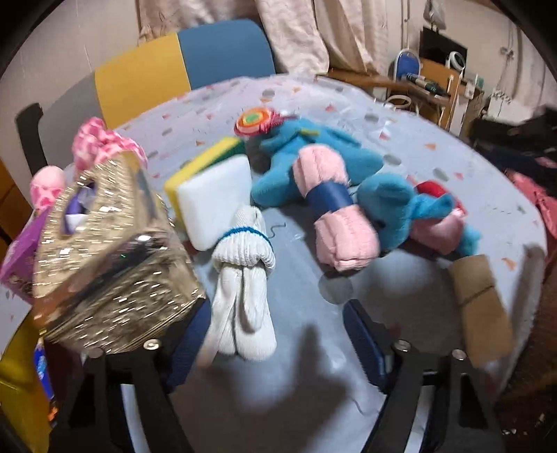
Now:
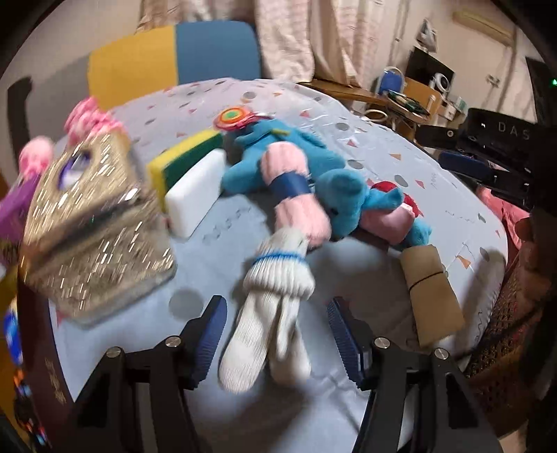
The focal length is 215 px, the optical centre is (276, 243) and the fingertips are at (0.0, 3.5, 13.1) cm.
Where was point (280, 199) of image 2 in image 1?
[320, 214]
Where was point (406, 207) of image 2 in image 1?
[456, 212]
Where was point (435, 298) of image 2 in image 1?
[487, 316]
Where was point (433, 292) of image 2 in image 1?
[485, 309]
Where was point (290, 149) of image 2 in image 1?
[324, 154]
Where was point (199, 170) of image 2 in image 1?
[223, 182]
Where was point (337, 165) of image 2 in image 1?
[376, 166]
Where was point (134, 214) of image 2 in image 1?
[152, 259]
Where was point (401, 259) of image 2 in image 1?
[452, 270]
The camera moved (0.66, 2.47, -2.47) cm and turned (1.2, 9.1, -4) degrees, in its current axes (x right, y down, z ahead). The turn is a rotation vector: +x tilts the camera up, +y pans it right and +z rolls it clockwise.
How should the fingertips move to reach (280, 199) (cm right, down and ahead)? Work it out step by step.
Same point in image 1: (320, 214)
Lens distortion: small
Corrected for the turn = (320, 214) rotated by (-1.2, -9.1, 4) degrees = (287, 221)
Disparity in y = 221 − 199 = 22 px
Pixels from centre = 221 − 243 = -22 px
Depth = (focal length × move down − pixels from centre × move ahead) / disparity = (215 × 2.47 − (-22) × (-2.47)) / 22 = (531.05 − 54.34) / 22 = 476.71 / 22 = 21.7 cm
Right of the camera = (x − centre x) × depth / focal length = (280 − 276) × 21.7 / 215 = 0.4 cm
Down from the camera = (y − centre y) × depth / focal length = (199 − 243) × 21.7 / 215 = -4.4 cm
Offset = (right, down, depth) − fingertips = (0.4, -4.4, 21.7) − (0.0, 3.5, 13.1) = (0.4, -7.9, 8.6) cm
If I closed now, would that point be between the fingertips? no
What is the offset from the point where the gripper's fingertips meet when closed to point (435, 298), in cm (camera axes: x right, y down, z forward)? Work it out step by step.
Same point in image 1: (487, 316)
Lens distortion: too large to triangulate
Estimated depth ≈ 15.4 cm
Right of the camera ≈ 14.8 cm
Down from the camera ≈ 5.1 cm
Offset = (right, down, depth) − fingertips = (14.8, 5.1, 15.4) − (0.0, 3.5, 13.1) = (14.8, 1.6, 2.3) cm
If I closed now, would that point be between the fingertips? no
